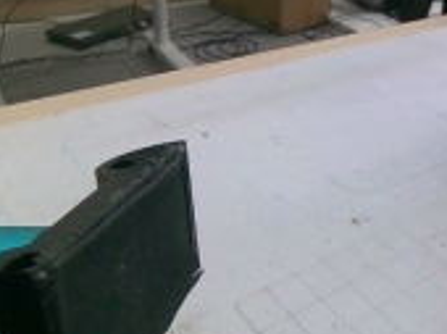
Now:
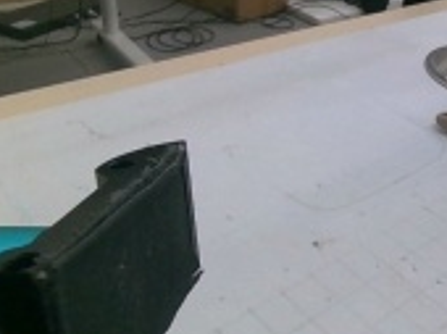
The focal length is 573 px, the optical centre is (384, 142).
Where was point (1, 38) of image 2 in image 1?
[61, 48]
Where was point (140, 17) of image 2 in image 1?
[189, 28]
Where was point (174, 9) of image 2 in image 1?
[221, 21]
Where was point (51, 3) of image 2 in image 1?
[107, 16]
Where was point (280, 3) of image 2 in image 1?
[321, 16]
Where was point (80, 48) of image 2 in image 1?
[132, 57]
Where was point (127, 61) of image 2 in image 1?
[176, 68]
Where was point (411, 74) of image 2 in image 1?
[446, 77]
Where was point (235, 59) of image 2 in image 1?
[282, 60]
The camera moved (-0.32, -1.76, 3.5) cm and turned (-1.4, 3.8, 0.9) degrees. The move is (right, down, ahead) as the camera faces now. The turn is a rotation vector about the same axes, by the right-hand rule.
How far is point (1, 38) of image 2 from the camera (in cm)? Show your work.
Same point in image 1: (61, 48)
Lens distortion: too large to triangulate
Depth ≈ 202.6 cm
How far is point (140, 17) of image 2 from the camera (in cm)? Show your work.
Same point in image 1: (189, 28)
Lens distortion: small
Without the rotation = (189, 28) rotated by (1.4, -3.8, -0.9) degrees = (142, 14)
Shift in y = 14 − 17 = -3 px, too small to triangulate
Depth ≈ 231.3 cm
